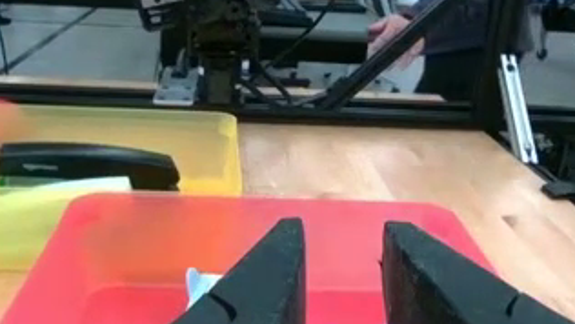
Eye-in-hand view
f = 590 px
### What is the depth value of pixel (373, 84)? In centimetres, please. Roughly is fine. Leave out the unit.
88

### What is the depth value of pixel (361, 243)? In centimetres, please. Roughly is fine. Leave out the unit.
42

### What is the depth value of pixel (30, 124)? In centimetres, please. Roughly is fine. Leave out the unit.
55

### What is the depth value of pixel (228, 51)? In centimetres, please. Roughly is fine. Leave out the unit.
74

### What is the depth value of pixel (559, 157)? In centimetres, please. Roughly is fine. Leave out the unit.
82

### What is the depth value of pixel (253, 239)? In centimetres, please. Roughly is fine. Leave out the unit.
41

